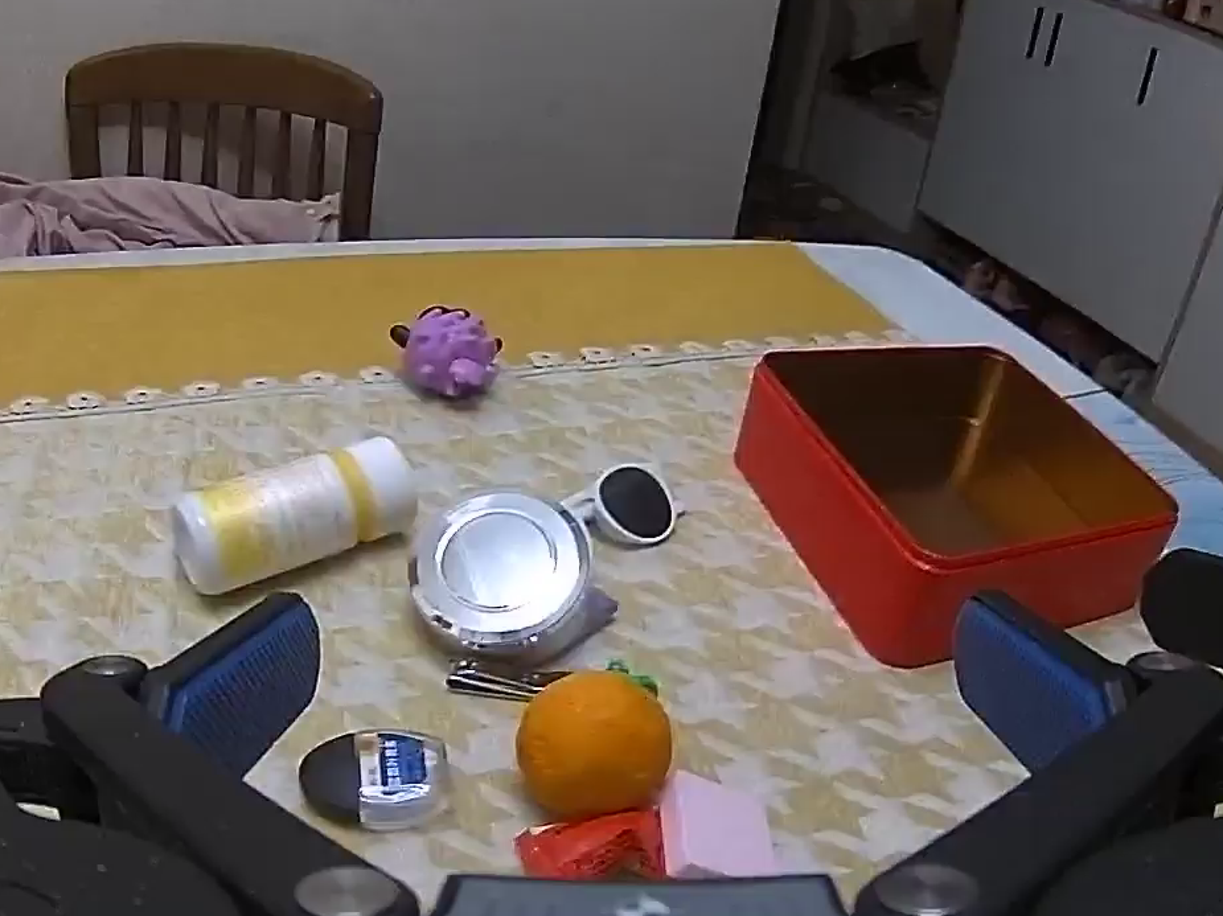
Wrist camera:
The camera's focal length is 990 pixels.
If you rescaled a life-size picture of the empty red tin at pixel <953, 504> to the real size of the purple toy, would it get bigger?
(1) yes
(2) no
2
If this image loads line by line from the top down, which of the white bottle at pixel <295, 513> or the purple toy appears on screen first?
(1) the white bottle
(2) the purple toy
2
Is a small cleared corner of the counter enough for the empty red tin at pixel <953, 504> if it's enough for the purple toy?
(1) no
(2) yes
1
